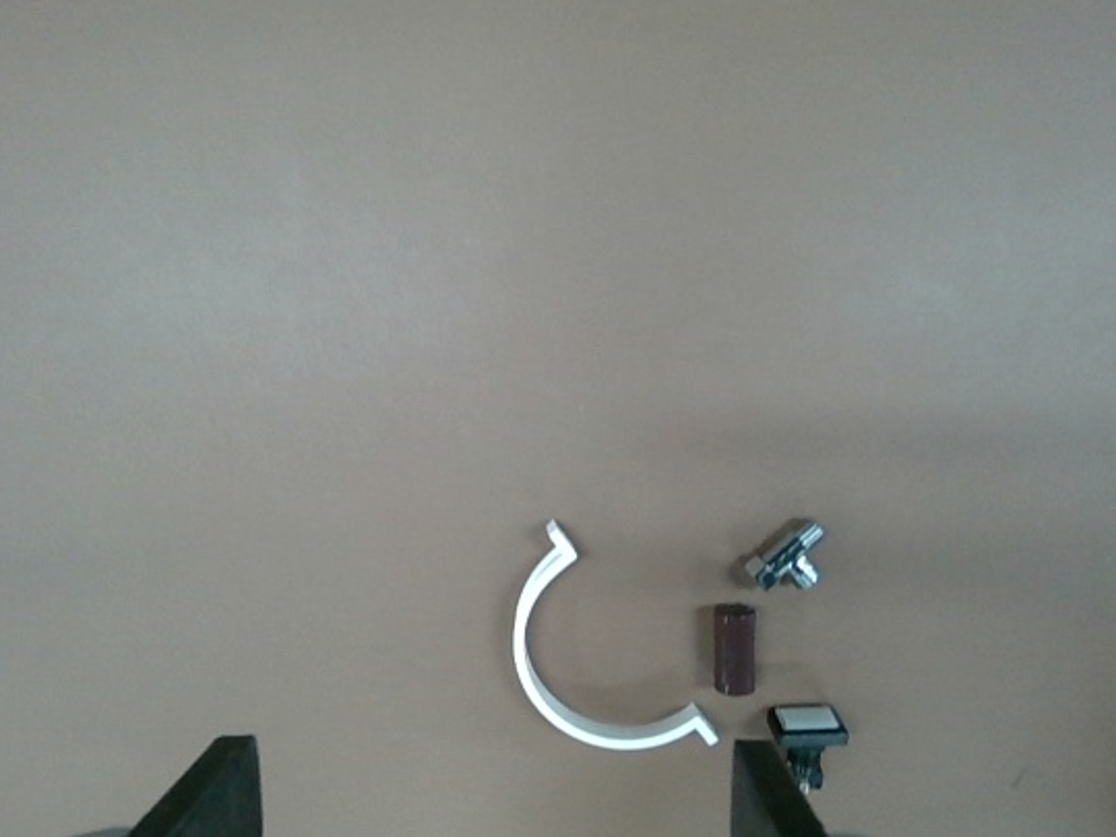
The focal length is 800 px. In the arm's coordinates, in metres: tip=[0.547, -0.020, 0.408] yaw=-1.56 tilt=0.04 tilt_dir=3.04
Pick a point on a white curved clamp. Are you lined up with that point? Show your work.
White curved clamp: pixel (596, 732)
Where the gripper would land: (534, 496)
Gap right in the picture ≈ 0.042 m
Gap up in the picture ≈ -0.174 m
Picture right, in the arm's axes = (cos(yaw), sin(yaw)) = (cos(-1.56), sin(-1.56)) = (0.011, -1.000)
Picture up, in the arm's axes = (-sin(yaw), cos(yaw)) = (1.000, 0.011)
Move = gap right · picture right + gap up · picture up = 0.042 · (0.011, -1.000) + (-0.174) · (1.000, 0.011) = (-0.174, -0.044) m
New position = tip + move = (0.547, -0.020) + (-0.174, -0.044) = (0.373, -0.064) m
Length of the move = √((-0.174)² + (-0.044)²) = 0.179 m
Lined up (within 0.02 m)? 0.179 ≥ 0.02, so no
